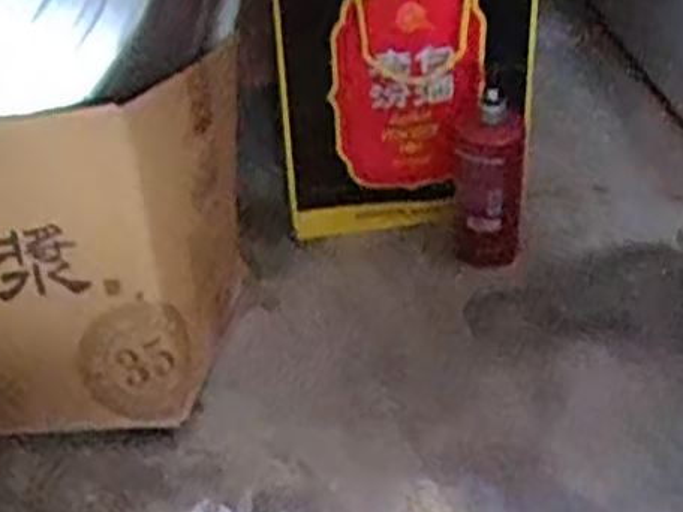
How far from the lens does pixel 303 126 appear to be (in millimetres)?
998

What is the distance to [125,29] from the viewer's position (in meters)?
0.775

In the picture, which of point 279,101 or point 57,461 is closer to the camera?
point 57,461

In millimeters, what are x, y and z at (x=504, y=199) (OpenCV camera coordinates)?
(161, -56, 974)

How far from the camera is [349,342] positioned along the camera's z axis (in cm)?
95.5

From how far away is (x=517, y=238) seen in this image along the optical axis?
1.017 meters

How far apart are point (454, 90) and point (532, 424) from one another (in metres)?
0.334

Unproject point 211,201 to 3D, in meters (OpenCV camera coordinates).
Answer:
(-0.118, -0.050, 0.905)

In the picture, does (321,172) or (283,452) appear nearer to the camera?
(283,452)

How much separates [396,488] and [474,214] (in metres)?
0.316

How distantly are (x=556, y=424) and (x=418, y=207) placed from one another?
290 millimetres

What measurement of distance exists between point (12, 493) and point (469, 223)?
48.9 cm

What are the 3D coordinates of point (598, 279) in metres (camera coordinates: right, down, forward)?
(0.282, 0.026, 1.078)

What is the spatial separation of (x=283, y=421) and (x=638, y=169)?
638 mm

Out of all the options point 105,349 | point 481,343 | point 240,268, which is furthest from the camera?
point 240,268

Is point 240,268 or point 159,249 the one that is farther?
point 240,268

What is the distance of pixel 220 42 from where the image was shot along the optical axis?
92.0 centimetres

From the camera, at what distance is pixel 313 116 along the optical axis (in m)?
0.991

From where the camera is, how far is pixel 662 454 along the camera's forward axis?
798mm

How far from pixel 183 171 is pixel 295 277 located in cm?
21.3

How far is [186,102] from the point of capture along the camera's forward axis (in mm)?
821

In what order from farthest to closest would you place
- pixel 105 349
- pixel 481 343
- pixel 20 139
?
pixel 481 343
pixel 105 349
pixel 20 139

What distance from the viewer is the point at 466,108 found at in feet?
3.172
